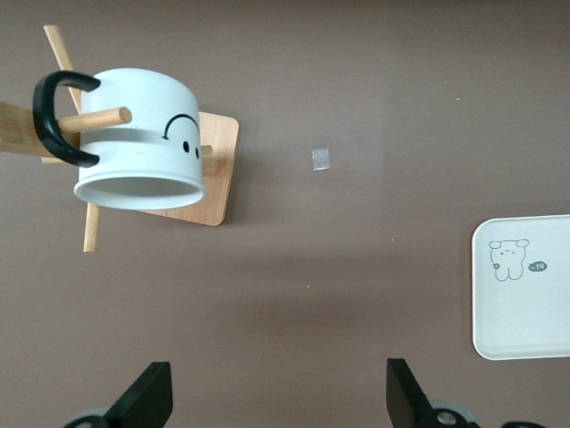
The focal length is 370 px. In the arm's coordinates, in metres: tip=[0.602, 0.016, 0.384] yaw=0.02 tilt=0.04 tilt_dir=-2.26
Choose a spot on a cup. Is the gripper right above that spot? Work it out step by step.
Cup: pixel (142, 141)
Where the gripper would land: (304, 240)
Error right in the picture ≈ -0.102 m
Error up in the picture ≈ 0.114 m
Picture right, in the arm's axes = (cos(yaw), sin(yaw)) = (cos(0.02), sin(0.02)) = (1.000, 0.020)
Picture up, in the arm's axes = (-sin(yaw), cos(yaw)) = (-0.020, 1.000)
Move = error right × picture right + error up × picture up = -0.102 × (1.000, 0.020) + 0.114 × (-0.020, 1.000) = (-0.104, 0.112) m
Goal = tip + move = (0.602, 0.016) + (-0.104, 0.112) = (0.498, 0.128) m
Distance to move = √((-0.104)² + 0.112²) = 0.153 m
Lined up (within 0.02 m)? 0.153 ≥ 0.02, so no
